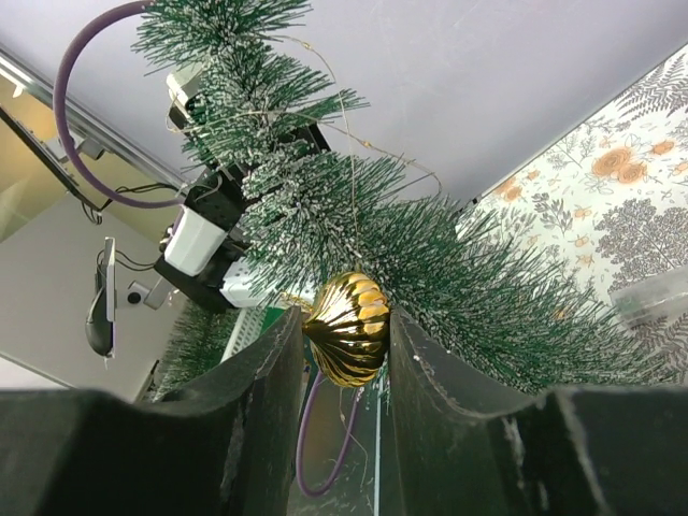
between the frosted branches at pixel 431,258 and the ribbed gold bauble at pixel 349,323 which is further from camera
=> The frosted branches is the more distant one.
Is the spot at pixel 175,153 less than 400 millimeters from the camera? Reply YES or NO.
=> NO
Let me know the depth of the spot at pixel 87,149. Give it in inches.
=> 29.9 inches or so.
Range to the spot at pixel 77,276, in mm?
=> Somewhere near 2198 millimeters.
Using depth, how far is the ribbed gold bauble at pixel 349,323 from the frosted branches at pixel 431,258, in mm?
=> My estimate is 73 millimeters.
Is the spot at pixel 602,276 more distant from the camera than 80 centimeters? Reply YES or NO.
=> NO
